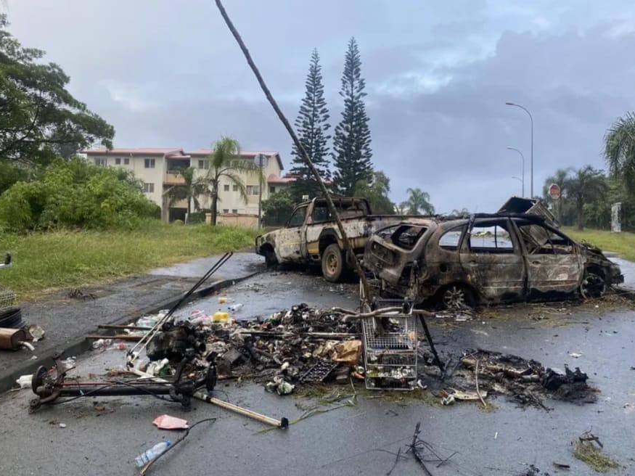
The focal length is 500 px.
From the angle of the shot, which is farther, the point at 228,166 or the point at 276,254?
the point at 228,166

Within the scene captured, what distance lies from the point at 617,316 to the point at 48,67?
2919 cm

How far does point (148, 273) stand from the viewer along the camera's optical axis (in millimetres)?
12172

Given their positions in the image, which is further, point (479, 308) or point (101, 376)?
point (479, 308)

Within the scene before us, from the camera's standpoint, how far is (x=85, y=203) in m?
21.1

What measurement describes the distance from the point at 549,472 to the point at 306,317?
3.73 m

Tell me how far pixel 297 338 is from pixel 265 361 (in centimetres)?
57

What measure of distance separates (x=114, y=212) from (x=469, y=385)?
66.8 ft

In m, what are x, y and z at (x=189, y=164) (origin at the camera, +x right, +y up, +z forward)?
(-14.99, 8.65, 59.25)

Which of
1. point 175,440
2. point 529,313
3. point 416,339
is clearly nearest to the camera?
point 175,440

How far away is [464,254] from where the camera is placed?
7.52 metres

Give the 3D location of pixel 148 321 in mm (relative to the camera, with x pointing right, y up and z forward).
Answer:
(-2365, -1173, 7075)

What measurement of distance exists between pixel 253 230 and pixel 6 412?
25.6 metres

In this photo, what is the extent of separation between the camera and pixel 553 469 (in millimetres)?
3077

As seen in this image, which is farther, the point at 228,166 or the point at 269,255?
the point at 228,166

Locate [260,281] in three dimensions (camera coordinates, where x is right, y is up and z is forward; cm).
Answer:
(-135, -103, 1203)

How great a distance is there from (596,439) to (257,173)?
3144 centimetres

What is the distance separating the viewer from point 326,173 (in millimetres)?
44025

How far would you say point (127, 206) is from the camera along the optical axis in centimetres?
2322

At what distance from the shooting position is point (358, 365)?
468 centimetres

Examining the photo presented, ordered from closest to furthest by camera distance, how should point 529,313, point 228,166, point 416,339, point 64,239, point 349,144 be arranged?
point 416,339
point 529,313
point 64,239
point 228,166
point 349,144

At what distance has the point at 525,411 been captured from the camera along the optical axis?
3985 millimetres

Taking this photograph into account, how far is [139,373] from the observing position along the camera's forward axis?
4717mm
